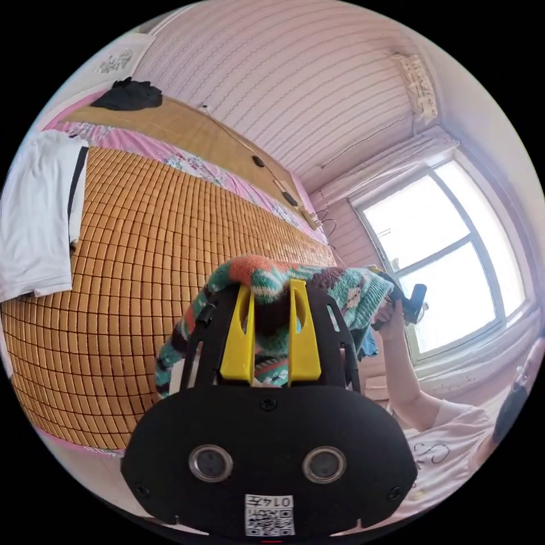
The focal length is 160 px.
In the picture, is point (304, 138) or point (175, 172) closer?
point (175, 172)

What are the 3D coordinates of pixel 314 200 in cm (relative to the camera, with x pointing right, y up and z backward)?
(49.2, 95.5, -178.9)

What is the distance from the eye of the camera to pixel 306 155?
1354 mm

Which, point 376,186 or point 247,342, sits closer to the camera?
point 247,342

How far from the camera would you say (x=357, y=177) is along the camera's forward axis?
1.438m

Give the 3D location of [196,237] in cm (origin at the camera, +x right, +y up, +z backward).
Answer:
(-21.4, 11.3, -40.6)

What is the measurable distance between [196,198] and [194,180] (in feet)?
0.331

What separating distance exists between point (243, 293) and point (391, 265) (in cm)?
185.2

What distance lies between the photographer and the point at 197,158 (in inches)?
20.75

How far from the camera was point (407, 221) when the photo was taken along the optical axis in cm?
133.1

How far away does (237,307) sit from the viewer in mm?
91

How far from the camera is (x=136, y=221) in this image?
11.01 inches

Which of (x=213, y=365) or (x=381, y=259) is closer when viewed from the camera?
(x=213, y=365)

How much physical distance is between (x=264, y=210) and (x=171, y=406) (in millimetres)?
809

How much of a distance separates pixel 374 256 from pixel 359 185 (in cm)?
80.0

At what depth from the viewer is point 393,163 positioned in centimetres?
115.8

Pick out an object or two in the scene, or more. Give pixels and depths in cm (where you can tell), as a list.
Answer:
- white garment (34, 216)
- woven bamboo mat (142, 255): 27.4 cm
- bright window (454, 261)
- sweater (272, 277)

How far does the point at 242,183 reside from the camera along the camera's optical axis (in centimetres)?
70.6
